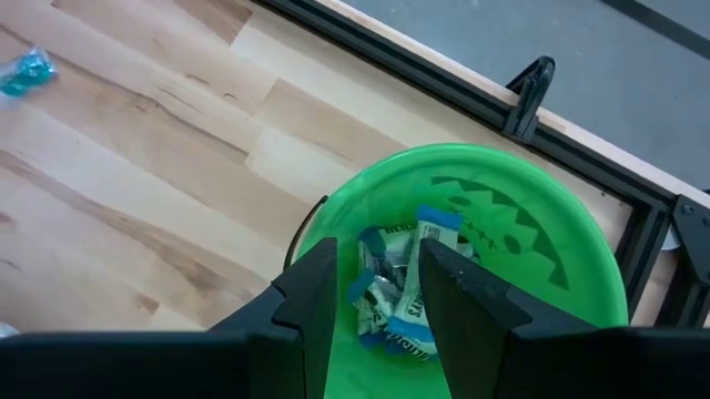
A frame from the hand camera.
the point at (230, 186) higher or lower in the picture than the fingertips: higher
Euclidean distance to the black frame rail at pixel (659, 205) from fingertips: 31.7 cm
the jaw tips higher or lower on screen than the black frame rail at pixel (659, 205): lower
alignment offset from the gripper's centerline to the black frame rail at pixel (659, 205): right: 25.0 cm, down: 5.8 cm
